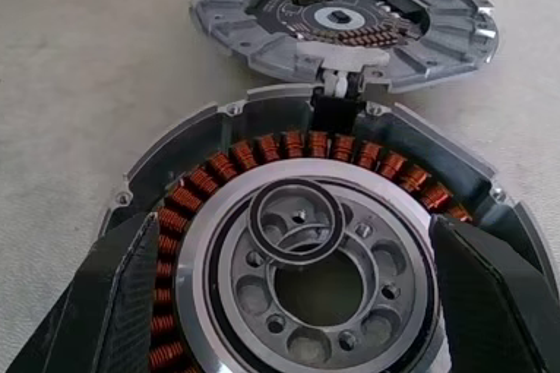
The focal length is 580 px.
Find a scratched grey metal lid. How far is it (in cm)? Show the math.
Position in the image: (301, 15)
Edge pixels: (191, 1), (496, 31)
Size in the image = √((496 − 191)² + (31 − 1)²) = 306 px
True size ≈ 8.6 cm
Depth = focal length × true size / size in the image = 580 × 8.6 / 306 = 16.3 cm
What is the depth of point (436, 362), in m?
0.107
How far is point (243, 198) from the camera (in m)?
0.127
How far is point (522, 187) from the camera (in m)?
0.157
